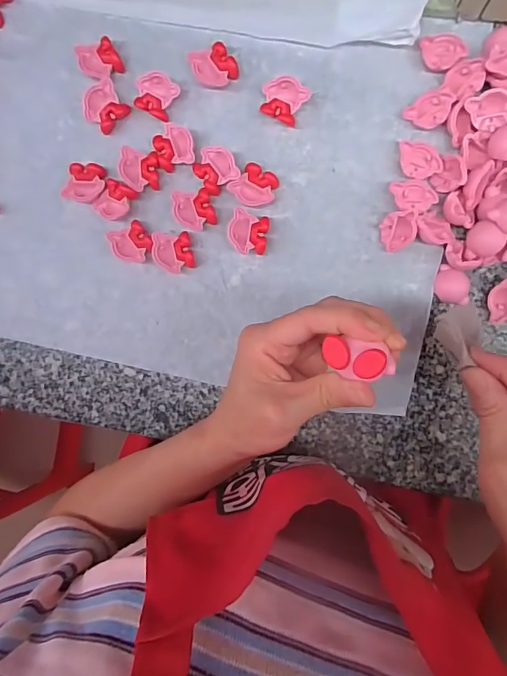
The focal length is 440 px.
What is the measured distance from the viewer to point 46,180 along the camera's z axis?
0.40 metres

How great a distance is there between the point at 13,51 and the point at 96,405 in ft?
1.06

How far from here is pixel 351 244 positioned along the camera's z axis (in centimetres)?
37.7

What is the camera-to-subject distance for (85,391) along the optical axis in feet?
1.35

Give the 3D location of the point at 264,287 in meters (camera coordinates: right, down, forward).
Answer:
(0.010, -0.044, 0.389)

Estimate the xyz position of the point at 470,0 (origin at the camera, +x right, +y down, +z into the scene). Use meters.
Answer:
(0.161, -0.252, 0.331)

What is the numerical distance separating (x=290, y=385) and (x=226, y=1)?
1.092 feet

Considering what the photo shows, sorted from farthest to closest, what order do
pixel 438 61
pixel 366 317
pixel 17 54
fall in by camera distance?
pixel 17 54 → pixel 438 61 → pixel 366 317

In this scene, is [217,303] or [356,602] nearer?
[356,602]

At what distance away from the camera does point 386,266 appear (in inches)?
14.82

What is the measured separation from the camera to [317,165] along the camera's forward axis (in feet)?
1.24

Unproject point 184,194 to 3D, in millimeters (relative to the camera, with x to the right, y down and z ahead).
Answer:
(-58, -122, 379)

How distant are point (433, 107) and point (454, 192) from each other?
0.07 m

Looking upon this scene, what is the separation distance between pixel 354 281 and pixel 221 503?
212 mm

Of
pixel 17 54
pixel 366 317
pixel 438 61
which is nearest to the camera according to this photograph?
pixel 366 317

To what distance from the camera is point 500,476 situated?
23.5 centimetres

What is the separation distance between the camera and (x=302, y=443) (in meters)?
0.39

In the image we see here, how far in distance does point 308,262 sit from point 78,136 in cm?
23.5

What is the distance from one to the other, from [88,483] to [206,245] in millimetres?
217

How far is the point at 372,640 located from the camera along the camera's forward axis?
22.3cm

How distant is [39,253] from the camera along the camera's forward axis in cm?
40.3

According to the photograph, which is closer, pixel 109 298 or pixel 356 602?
pixel 356 602
